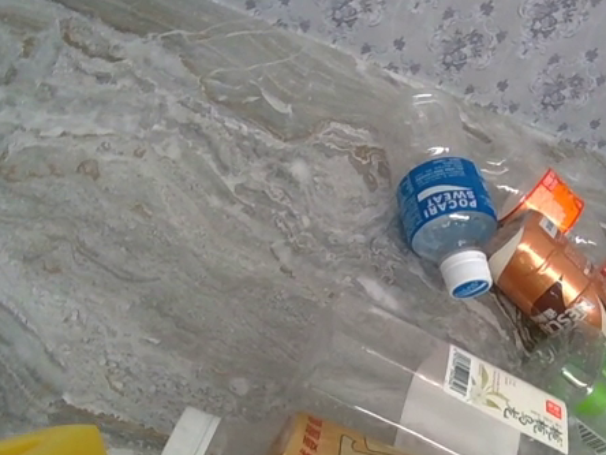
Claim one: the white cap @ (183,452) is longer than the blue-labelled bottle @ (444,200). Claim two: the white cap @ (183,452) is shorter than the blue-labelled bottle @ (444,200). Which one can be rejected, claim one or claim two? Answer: Claim one
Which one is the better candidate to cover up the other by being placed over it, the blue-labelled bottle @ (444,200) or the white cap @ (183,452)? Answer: The blue-labelled bottle
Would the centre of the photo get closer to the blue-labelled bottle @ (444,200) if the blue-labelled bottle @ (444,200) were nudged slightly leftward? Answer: Yes
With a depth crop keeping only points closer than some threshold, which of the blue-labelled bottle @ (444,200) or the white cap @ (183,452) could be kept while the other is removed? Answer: The white cap
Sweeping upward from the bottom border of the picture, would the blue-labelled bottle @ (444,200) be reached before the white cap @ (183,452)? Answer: No
